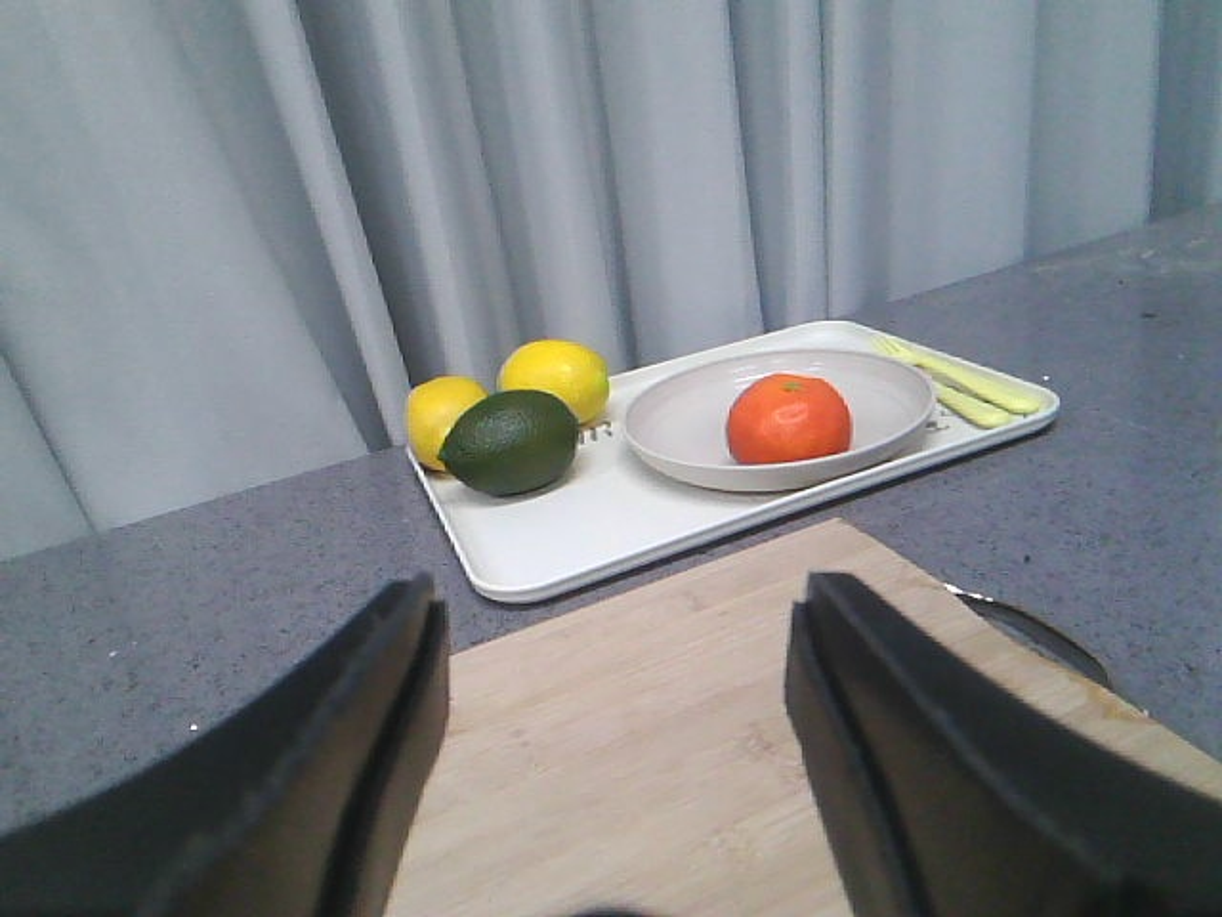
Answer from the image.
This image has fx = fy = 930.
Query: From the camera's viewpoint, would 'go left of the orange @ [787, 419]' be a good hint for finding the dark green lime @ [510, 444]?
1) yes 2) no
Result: 1
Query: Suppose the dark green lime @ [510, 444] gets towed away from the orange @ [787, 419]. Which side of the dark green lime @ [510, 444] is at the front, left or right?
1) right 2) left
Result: 2
